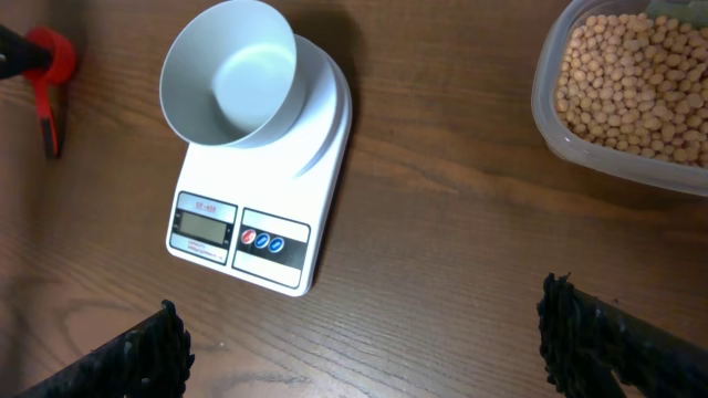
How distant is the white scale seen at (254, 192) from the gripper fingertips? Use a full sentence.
The Euclidean distance from the gripper fingertips to the white scale seen at (254, 192) is 23.8 cm.
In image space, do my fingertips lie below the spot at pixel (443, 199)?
Yes.
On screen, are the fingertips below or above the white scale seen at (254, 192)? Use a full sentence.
In the frame, the fingertips are below the white scale seen at (254, 192).
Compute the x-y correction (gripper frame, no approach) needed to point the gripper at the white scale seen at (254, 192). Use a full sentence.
In gripper coordinates, pointing the fingers straight at the white scale seen at (254, 192) calls for a shift of 8.5 cm left and 5.6 cm down.
